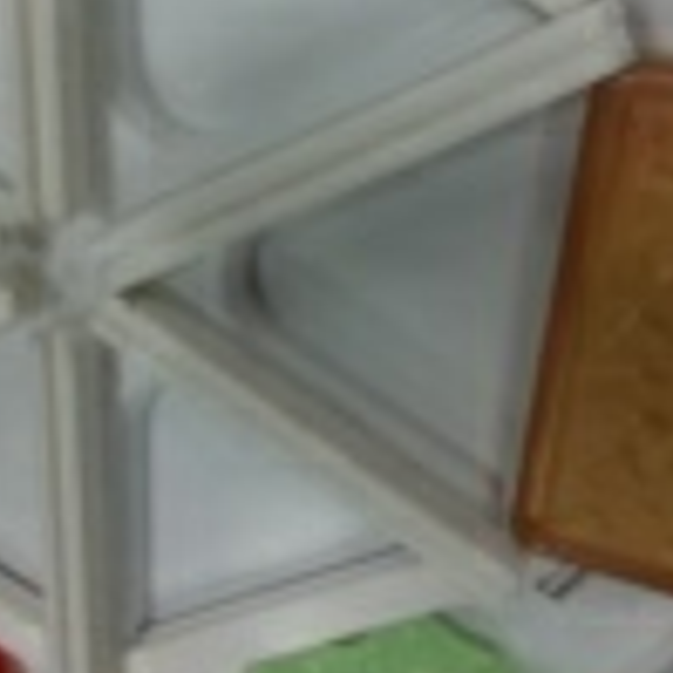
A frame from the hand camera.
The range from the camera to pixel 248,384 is 16.6 centimeters.
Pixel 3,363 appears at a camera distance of 19.2 centimeters.
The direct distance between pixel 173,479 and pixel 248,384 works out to 4.1 centimeters.
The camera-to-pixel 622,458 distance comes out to 16.0 centimeters.
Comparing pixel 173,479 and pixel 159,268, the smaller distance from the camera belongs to pixel 159,268.
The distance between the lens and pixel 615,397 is 15.7 centimeters.
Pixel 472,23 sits 14.8 centimeters from the camera.
